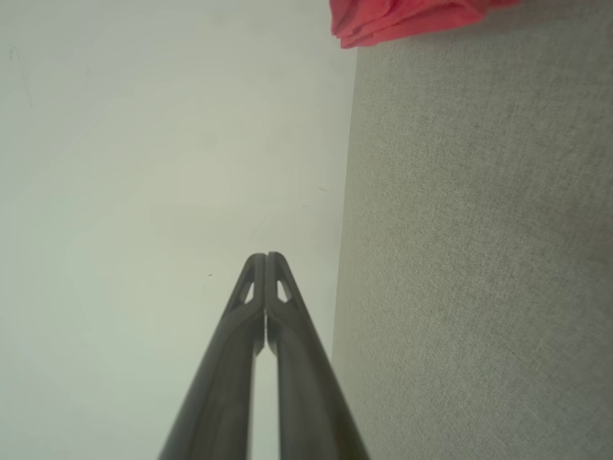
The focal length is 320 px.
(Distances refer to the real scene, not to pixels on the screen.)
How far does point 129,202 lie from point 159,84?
13.8 cm

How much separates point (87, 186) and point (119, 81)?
4.89 inches

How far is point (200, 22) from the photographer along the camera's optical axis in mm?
371

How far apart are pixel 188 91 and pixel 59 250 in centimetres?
25.2

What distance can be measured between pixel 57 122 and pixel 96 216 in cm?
12.4

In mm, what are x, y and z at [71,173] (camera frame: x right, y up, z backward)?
(-274, 67, -342)

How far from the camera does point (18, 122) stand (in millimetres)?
360

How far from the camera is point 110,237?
358mm

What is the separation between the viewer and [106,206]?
349 mm

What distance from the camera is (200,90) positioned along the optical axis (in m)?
0.369

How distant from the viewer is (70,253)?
35.7 cm

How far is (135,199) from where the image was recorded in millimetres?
354

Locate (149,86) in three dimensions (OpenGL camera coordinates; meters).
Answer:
(-0.175, 0.160, -0.341)

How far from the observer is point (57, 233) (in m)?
0.351

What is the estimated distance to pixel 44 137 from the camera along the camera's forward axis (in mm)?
353

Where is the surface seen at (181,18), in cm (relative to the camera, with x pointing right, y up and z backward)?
(-14.8, 24.9, -36.6)

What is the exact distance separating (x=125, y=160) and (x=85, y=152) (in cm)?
4.7
